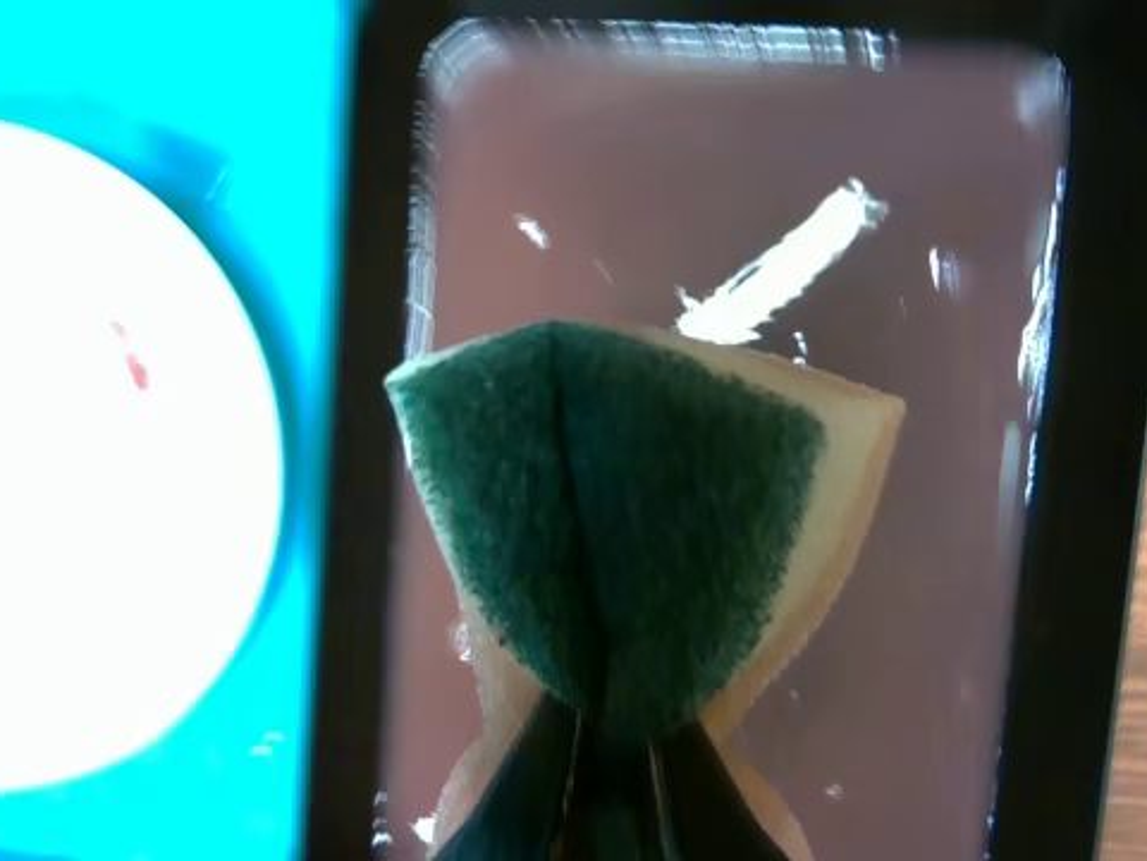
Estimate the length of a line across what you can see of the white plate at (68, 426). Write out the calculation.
Actual span ≈ 18.4 cm
Edges: (68, 147), (68, 778)
Span in the image = 778 - 147 = 631 px
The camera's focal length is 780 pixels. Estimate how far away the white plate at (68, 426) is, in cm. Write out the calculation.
Depth = focal length * actual span / span in the image = 780 * 18.4 / 631 = 22.7 cm
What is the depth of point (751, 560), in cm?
7.6
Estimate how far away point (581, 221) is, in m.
0.21
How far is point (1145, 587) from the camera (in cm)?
20.3
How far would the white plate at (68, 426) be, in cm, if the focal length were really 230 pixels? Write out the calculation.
Depth = focal length * actual span / span in the image = 230 * 18.4 / 631 = 6.7 cm
